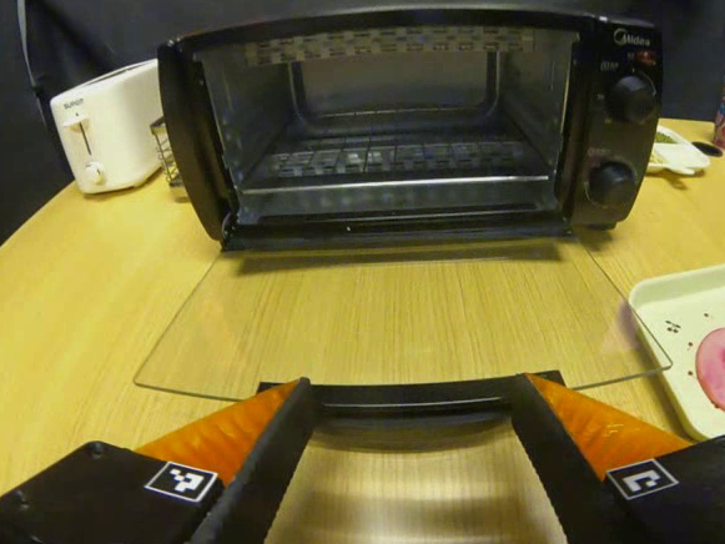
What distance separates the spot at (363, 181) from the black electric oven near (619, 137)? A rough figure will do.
187 mm
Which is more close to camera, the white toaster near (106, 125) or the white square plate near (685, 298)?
the white square plate
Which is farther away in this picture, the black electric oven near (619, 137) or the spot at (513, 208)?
the spot at (513, 208)
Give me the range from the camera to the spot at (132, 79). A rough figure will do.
373 mm
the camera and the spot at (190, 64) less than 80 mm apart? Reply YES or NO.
NO
